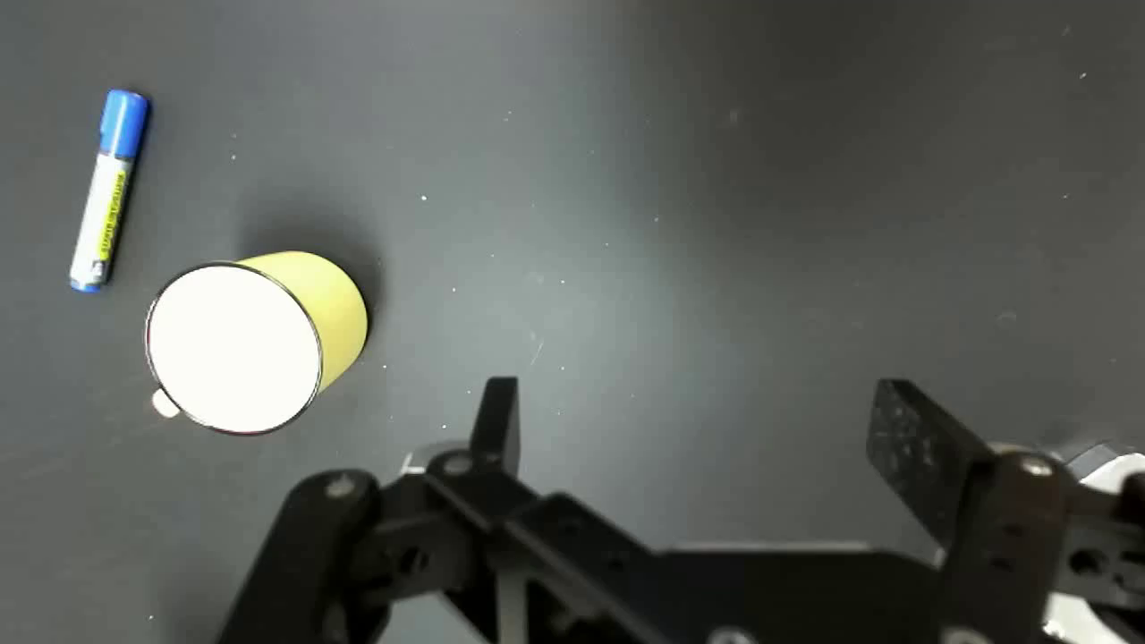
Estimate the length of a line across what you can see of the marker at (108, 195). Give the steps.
Actual span ≈ 13.2 cm
Endpoints: (89, 292), (130, 90)
Span in the image = √((130 - 89)² + (292 - 90)²) = 206 px
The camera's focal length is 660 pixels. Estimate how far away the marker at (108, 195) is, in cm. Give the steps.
Distance from the camera = focal length · actual span / span in the image = 660 · 13.2 / 206 = 42.3 cm
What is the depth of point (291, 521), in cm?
9.8
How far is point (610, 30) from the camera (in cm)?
38.1
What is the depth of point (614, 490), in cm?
45.4
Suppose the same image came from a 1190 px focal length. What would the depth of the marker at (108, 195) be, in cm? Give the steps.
Distance from the camera = focal length · actual span / span in the image = 1190 · 13.2 / 206 = 76.3 cm
